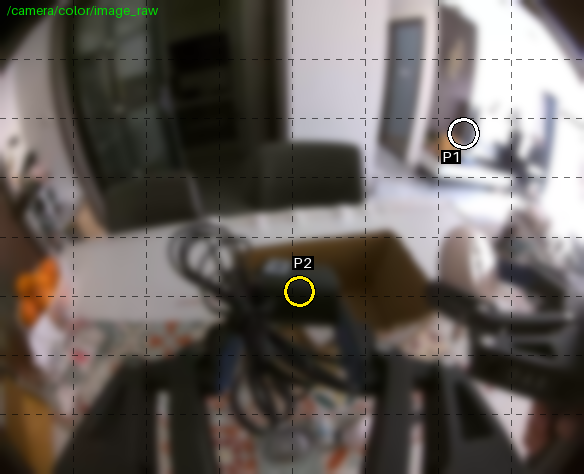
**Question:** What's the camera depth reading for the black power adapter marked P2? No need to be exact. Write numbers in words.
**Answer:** One hundred four millimetres.

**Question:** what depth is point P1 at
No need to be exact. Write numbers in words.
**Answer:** Two thousand five millimetres.

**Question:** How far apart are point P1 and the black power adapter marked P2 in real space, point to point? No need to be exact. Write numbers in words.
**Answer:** Three thousand three hundred fifty-three millimetres.

